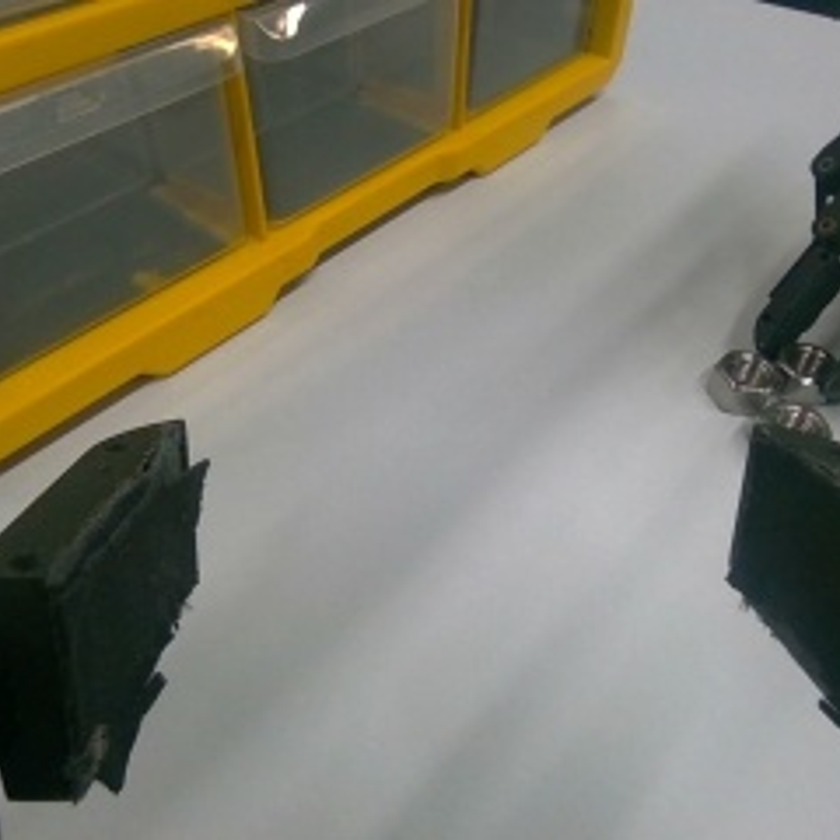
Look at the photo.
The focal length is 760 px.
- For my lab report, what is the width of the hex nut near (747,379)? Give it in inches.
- 0.9 in
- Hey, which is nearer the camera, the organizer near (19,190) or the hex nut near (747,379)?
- the organizer
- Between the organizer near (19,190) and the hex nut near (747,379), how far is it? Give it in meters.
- 0.238 m
